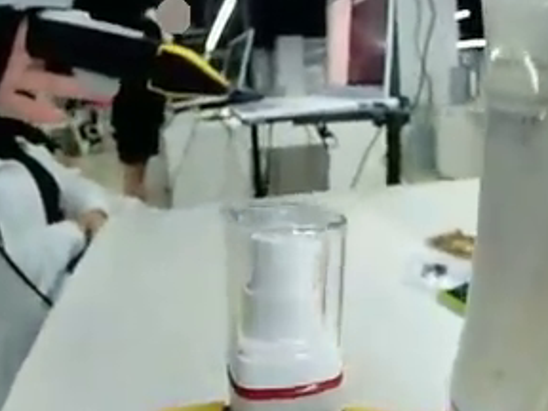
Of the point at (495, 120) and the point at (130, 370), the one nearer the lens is the point at (495, 120).
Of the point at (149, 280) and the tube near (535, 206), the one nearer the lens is the tube near (535, 206).
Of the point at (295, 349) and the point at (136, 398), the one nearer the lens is the point at (295, 349).
